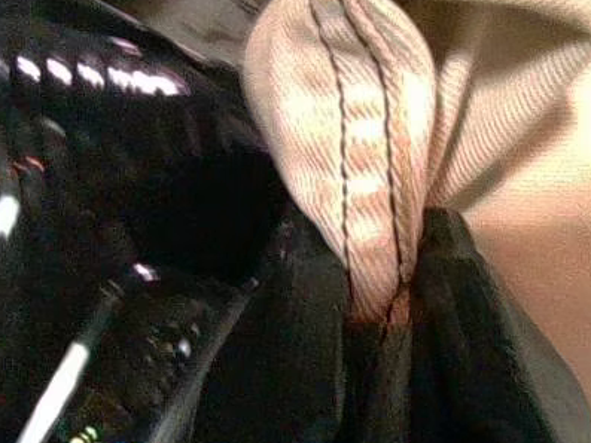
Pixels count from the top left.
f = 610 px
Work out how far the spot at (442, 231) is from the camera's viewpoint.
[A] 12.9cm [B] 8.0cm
B
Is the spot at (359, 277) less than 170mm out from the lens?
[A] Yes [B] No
A
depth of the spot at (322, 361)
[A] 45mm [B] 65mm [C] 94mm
B
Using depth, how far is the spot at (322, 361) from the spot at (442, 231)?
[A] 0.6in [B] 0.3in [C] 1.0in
C
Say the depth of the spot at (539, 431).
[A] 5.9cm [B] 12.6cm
A
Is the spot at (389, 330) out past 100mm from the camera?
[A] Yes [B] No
B
